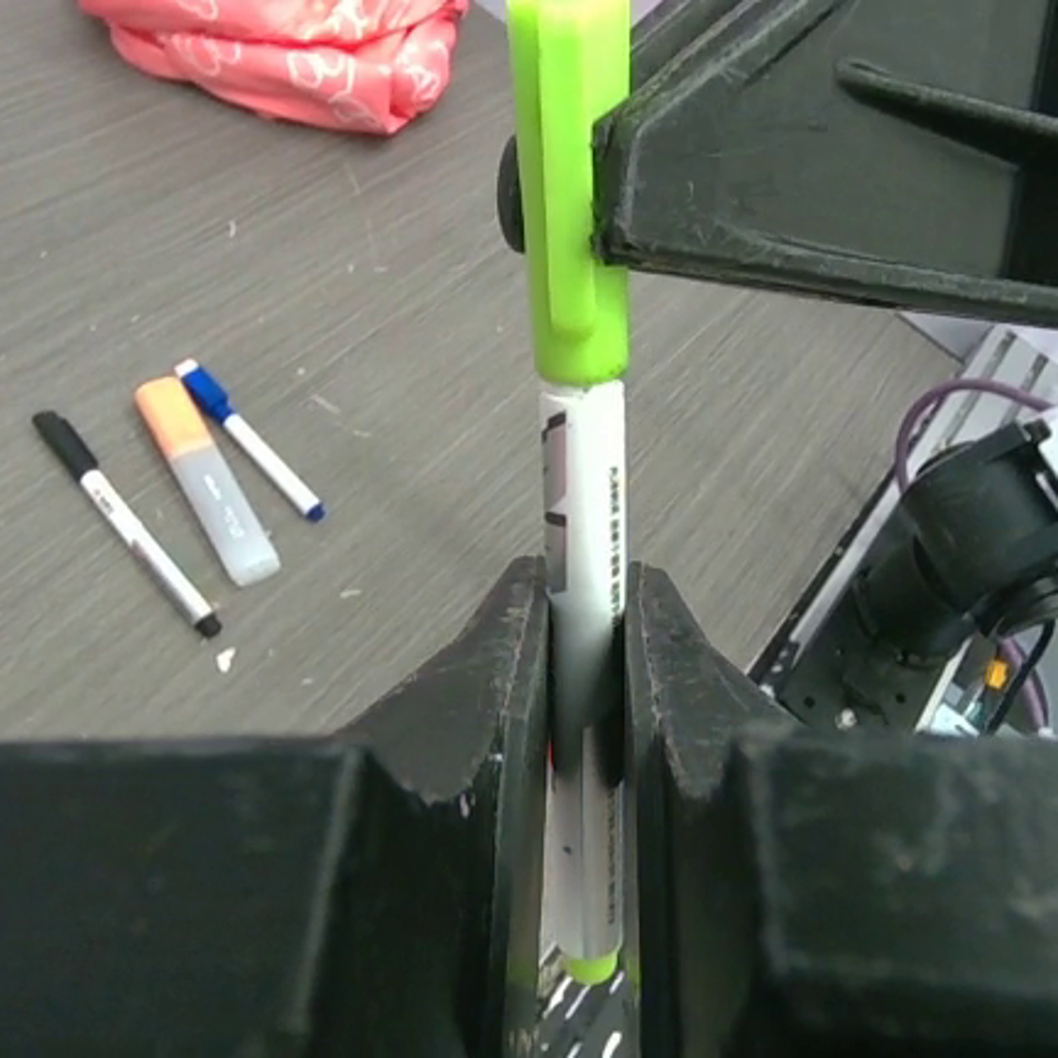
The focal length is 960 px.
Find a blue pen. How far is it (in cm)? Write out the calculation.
Position in the image: (209, 395)
Endpoints: (179, 364), (324, 513)
Size in the image = √((324 − 179)² + (513 − 364)²) = 208 px
Actual size ≈ 11.0 cm
Depth = focal length × actual size ÷ size in the image = 960 × 11.0 ÷ 208 = 50.8 cm
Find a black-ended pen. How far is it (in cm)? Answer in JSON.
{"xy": [57, 432], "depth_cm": 45.2}
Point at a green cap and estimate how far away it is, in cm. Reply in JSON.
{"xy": [569, 23], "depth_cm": 8.9}
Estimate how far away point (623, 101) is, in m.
0.10
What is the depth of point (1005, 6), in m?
0.12
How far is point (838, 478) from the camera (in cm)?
60.8
